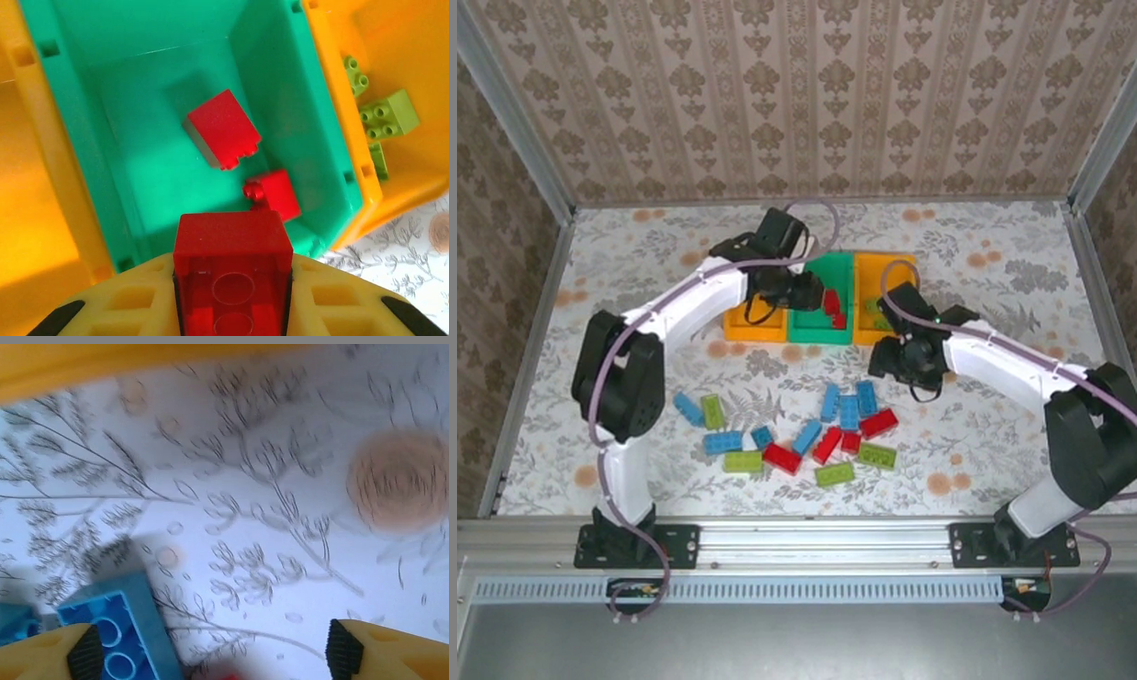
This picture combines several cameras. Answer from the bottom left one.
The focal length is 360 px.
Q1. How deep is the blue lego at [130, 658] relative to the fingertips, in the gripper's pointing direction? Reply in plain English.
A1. It's 3.2 cm.

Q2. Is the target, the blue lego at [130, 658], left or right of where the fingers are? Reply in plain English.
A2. Hmm, left.

